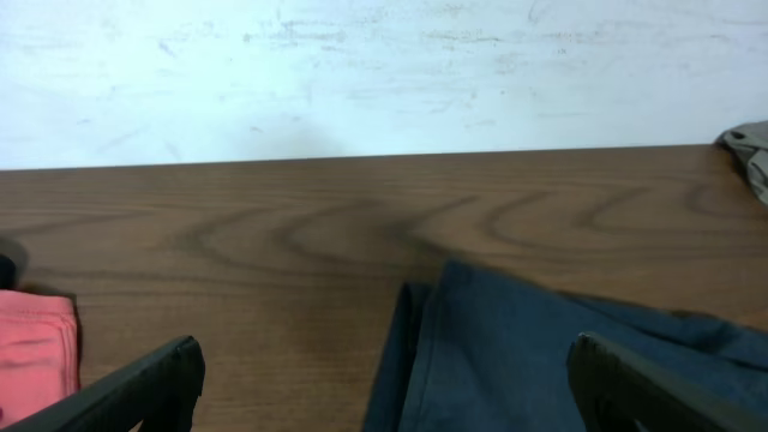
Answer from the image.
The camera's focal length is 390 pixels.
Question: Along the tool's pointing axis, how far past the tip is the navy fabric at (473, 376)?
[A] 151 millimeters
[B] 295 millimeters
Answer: [A] 151 millimeters

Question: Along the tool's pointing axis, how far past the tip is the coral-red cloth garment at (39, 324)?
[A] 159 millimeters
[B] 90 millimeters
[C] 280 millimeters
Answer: [A] 159 millimeters

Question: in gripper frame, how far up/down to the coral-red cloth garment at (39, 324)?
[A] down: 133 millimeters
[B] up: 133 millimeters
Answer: [A] down: 133 millimeters

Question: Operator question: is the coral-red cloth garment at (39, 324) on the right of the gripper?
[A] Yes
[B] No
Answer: [B] No

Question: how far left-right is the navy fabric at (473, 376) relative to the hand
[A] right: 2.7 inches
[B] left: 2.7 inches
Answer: [A] right: 2.7 inches

